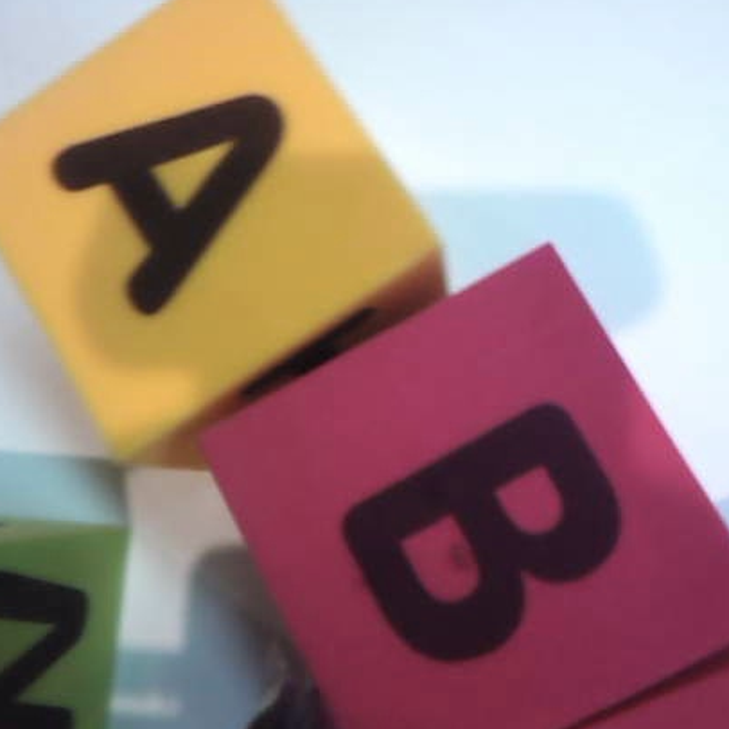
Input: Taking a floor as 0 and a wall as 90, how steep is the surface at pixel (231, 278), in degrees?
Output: 1°.
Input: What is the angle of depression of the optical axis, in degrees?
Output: 78°.
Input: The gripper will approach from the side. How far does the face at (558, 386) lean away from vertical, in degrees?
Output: 86°.
